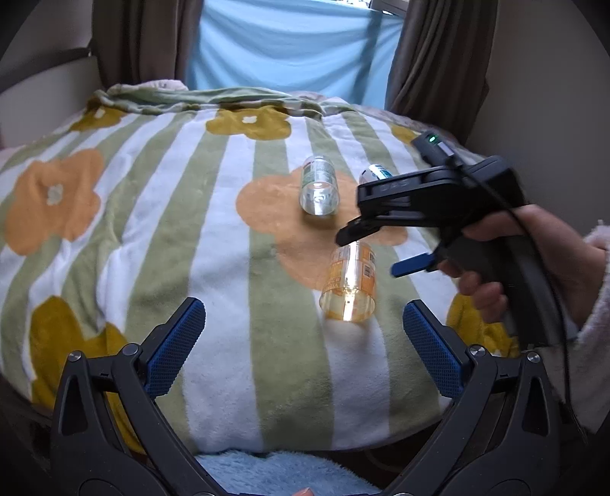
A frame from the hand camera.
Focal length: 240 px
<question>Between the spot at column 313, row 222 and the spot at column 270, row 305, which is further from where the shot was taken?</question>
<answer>I'd go with the spot at column 313, row 222.</answer>
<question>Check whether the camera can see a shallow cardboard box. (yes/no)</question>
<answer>No.</answer>
